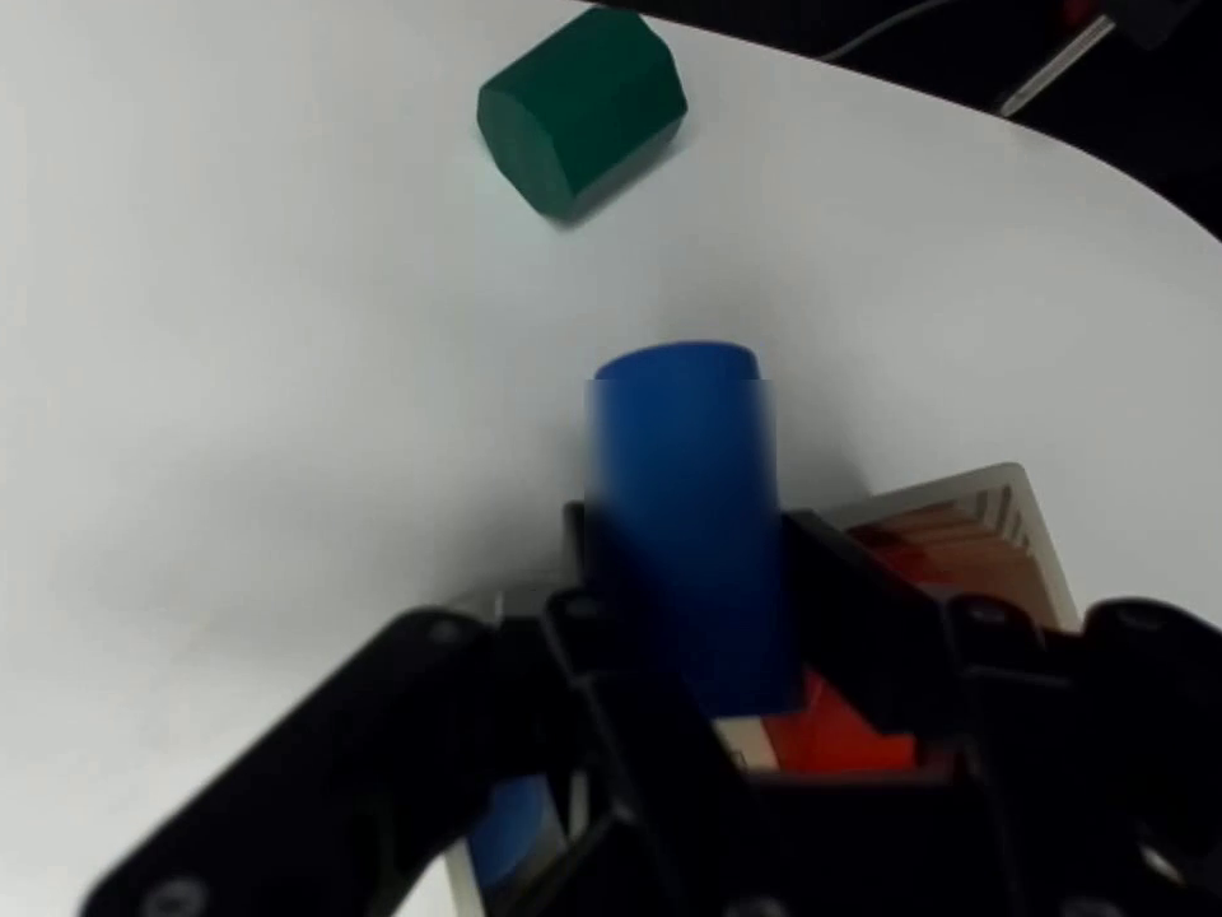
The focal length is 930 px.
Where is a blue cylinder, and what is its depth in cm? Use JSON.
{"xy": [682, 498], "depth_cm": 15.2}
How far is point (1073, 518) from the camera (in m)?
0.260
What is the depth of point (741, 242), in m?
0.267
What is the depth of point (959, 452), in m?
0.261
